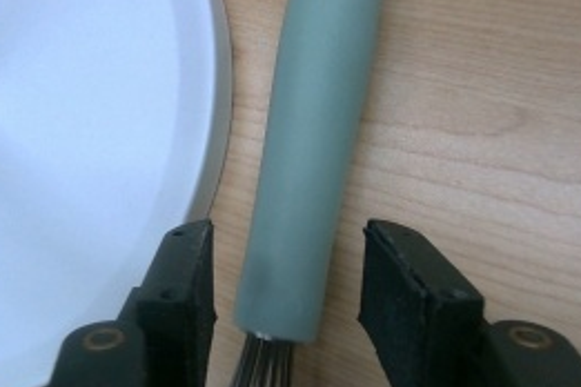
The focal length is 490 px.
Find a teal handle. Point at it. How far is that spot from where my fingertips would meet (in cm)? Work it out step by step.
Where the fingertips would meet: at (299, 272), depth ≈ 11.2 cm
Teal handle: at (332, 12), depth ≈ 11.9 cm
Forward = object depth - fingertip depth = 11.9 - 11.2 = 0.7 cm
Right of the fingertips ≈ 0.9 cm
Down from the fingertips ≈ -6.4 cm
Total distance = √(forward² + right² + down²) = √(0.7² + 0.9² + (-6.4)²) = 6.5 cm
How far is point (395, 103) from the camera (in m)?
0.14
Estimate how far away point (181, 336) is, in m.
0.08
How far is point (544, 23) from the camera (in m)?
0.12
